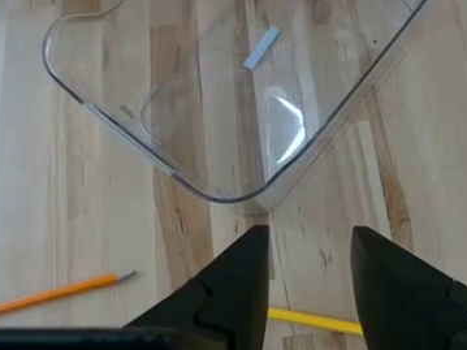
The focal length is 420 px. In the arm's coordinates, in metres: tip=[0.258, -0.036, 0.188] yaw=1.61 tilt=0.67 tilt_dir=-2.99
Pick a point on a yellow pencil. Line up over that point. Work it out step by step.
Yellow pencil: at (315, 319)
Where the gripper would land: (318, 288)
Offset right in the image ≈ -0.003 m
Offset up in the image ≈ -0.021 m
Image right, in the arm's axes = (cos(yaw), sin(yaw)) = (cos(1.61), sin(1.61)) = (-0.039, 0.999)
Image up, in the arm's axes = (-sin(yaw), cos(yaw)) = (-0.999, -0.039)
Move = offset right * image right + offset up * image up = -0.003 * (-0.039, 0.999) + (-0.021) * (-0.999, -0.039) = (0.021, -0.002) m
New position = tip + move = (0.258, -0.036) + (0.021, -0.002) = (0.279, -0.038) m
Distance to move = sqrt(0.021^2 + (-0.002)^2) = 0.021 m
Lined up before moving (within 0.02 m)? 0.021 >= 0.02, so no
